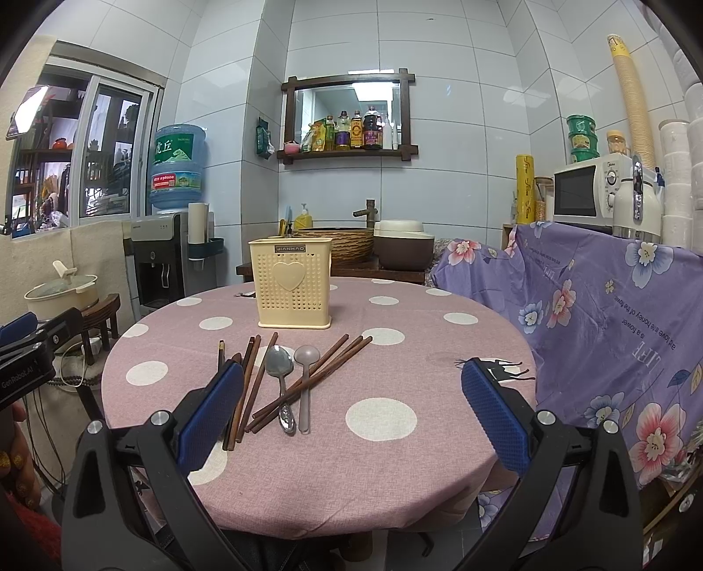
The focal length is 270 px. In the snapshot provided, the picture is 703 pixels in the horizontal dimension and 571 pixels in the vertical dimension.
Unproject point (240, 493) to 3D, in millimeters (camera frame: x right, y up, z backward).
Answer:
(-84, -158, -145)

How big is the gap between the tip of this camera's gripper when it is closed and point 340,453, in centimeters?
13.0

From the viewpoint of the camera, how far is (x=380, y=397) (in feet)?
0.925

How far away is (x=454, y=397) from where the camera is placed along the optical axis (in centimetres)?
27.2

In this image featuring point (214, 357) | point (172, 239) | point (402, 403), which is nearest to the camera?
point (402, 403)

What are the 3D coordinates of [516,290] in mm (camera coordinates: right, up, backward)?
(647, -29, -923)

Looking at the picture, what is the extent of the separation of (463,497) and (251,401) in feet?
0.784

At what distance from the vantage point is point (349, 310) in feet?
1.869

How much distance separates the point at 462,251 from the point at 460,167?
2.092 ft

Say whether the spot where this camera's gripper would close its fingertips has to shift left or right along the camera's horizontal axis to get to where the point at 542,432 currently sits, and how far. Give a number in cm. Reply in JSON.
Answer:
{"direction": "right", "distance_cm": 5.4}

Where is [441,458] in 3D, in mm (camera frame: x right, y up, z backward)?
(76, -149, -186)

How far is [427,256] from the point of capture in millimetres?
983

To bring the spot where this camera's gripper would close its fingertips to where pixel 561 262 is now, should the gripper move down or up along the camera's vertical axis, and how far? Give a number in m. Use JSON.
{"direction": "up", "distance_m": 0.111}

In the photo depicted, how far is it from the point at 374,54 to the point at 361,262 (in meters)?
1.284

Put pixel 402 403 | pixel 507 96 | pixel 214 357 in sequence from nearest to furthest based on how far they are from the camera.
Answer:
pixel 402 403 < pixel 214 357 < pixel 507 96

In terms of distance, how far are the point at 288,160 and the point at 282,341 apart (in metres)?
1.285

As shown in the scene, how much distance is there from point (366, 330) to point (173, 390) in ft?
1.073

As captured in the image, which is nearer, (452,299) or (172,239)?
(452,299)

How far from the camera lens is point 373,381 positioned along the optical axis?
1.026ft

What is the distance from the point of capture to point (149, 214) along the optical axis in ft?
3.450

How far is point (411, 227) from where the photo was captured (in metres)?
0.948

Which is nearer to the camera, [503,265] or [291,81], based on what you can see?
[503,265]

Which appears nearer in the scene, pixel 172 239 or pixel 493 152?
pixel 172 239

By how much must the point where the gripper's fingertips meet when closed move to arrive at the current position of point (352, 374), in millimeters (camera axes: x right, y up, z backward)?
(-1, -78, -202)

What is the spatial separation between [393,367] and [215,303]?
472 mm

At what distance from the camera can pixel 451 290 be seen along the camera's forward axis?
3.019 ft

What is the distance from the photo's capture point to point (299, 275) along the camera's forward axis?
1.469 feet
